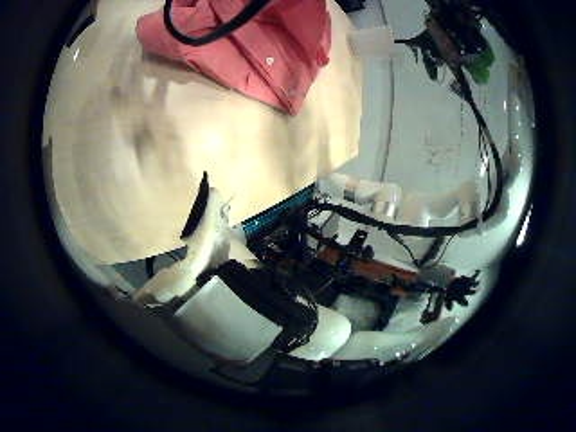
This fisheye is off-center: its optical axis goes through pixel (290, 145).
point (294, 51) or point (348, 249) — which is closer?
point (294, 51)

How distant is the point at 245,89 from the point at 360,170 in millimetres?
1296

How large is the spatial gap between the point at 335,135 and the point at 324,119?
0.11 meters

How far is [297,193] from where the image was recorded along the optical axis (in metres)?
0.47

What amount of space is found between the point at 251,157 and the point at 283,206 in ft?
0.80

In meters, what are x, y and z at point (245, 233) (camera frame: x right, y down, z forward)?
(-0.121, 0.238, 0.321)

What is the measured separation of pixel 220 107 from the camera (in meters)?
0.20

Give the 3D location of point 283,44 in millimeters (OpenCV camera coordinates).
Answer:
(-11, -163, 186)

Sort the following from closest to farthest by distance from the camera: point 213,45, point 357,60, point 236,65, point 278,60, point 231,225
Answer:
point 213,45
point 236,65
point 278,60
point 231,225
point 357,60

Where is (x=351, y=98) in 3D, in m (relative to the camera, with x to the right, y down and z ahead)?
(0.292, -0.225, 0.590)

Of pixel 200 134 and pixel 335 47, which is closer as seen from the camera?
pixel 200 134

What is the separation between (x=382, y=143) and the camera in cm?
104.5

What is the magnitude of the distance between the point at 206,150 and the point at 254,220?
251 mm

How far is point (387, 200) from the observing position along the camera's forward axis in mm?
353

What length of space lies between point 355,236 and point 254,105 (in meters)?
0.40

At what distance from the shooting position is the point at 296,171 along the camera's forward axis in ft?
1.19

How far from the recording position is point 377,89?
3.218ft

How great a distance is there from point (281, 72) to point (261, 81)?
3.6cm

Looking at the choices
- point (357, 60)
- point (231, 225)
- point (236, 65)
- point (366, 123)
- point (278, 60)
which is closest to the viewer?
point (236, 65)

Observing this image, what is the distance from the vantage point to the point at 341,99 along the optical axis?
50.1 centimetres

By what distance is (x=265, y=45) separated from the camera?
0.17 meters

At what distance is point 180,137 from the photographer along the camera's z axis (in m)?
0.16
